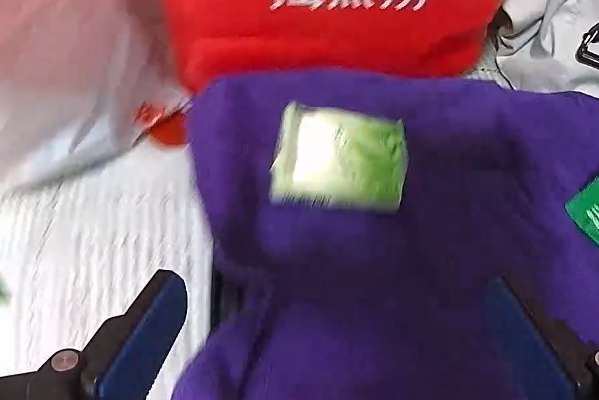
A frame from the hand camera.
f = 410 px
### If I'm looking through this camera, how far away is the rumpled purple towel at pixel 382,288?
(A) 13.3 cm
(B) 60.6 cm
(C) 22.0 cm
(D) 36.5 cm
(C)

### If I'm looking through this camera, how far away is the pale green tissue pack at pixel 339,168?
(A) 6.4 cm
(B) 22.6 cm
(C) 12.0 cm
(B)

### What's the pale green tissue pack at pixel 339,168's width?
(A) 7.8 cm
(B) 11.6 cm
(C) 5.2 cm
(A)

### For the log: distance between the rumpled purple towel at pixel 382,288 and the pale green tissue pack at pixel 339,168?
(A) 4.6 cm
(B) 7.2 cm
(B)

